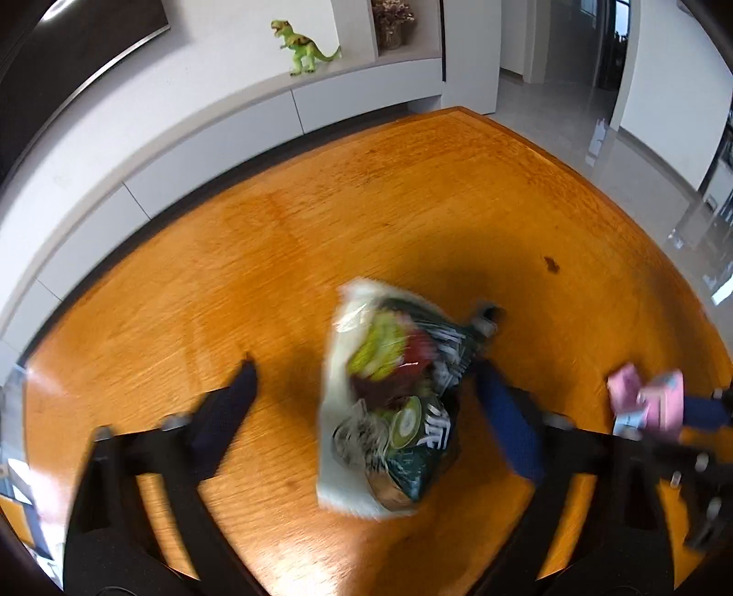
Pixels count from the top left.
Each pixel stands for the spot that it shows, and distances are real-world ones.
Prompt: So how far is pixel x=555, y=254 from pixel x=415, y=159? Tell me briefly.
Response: It's about 14.2 cm.

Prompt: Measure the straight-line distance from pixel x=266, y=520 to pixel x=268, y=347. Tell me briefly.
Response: 9.5 cm or so.

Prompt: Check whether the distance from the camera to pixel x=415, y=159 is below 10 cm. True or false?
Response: False

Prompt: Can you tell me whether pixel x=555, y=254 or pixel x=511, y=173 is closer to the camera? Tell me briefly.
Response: Pretty sure it's pixel x=555, y=254.

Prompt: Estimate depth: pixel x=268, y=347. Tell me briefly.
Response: Looks like 14.9 cm.

